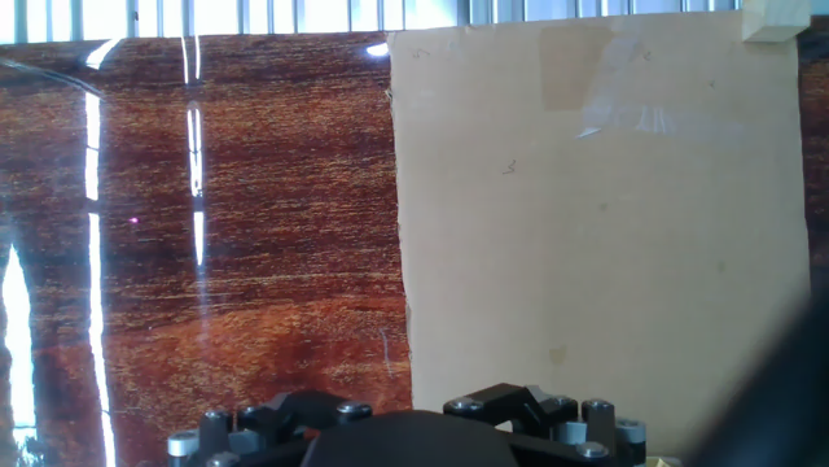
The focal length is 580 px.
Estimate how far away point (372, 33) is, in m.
0.419
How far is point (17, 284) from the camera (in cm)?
41.3
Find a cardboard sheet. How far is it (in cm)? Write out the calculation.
Location: (597, 134)
Endpoints: (402, 247), (804, 226)
Size in pixels = sqrt((804 - 402)^2 + (247 - 226)^2) = 403 px
Physical size: about 28.8 cm
Distance = focal length * physical size / size in pixels = 580 * 28.8 / 403 = 41.4 cm
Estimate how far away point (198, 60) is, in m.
0.418
